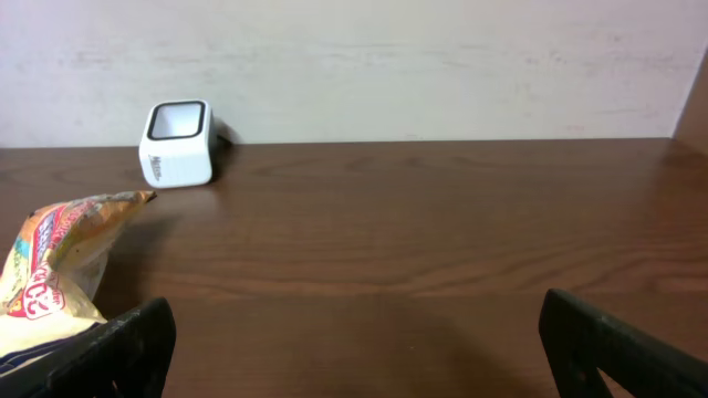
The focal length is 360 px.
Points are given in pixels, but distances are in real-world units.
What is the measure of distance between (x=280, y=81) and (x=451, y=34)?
26.6cm

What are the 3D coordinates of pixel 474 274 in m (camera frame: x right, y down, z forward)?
(0.117, 0.073, 0.339)

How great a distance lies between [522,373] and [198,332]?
0.250m

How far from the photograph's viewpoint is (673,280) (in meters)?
0.328

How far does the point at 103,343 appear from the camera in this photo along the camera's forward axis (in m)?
0.070

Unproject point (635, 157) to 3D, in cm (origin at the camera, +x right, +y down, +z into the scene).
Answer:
(43.8, -6.2, 54.7)

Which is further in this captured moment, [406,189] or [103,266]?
[406,189]

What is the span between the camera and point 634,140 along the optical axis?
59.9 centimetres

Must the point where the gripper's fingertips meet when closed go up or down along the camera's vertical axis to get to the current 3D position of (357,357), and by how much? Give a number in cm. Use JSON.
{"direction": "down", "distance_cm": 8.5}

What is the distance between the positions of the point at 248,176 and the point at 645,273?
1.561 ft

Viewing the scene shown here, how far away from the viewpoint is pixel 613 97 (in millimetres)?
573

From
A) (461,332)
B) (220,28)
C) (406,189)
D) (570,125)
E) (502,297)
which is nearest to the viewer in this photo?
(461,332)

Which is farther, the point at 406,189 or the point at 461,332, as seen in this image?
the point at 406,189

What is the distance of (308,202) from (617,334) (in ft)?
1.310

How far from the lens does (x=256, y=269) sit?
35.3 centimetres

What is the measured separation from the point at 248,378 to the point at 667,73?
71.6 cm

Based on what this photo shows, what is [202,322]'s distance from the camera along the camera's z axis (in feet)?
0.980

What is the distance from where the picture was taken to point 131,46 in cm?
53.0

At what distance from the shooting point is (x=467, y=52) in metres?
0.536

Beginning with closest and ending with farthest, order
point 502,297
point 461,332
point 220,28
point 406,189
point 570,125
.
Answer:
point 461,332
point 502,297
point 406,189
point 220,28
point 570,125

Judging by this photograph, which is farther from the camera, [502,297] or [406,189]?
[406,189]

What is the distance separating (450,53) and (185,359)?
51.2 cm

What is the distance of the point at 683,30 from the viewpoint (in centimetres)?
52.1

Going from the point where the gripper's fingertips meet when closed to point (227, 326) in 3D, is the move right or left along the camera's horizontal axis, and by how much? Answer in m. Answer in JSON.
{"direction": "left", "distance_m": 0.101}

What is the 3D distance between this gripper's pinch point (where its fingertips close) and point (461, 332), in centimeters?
22.2

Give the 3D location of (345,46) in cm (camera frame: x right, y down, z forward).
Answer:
(-0.7, -22.3, 53.1)

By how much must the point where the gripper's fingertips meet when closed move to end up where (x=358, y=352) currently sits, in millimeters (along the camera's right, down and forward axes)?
(6, 83, 177)
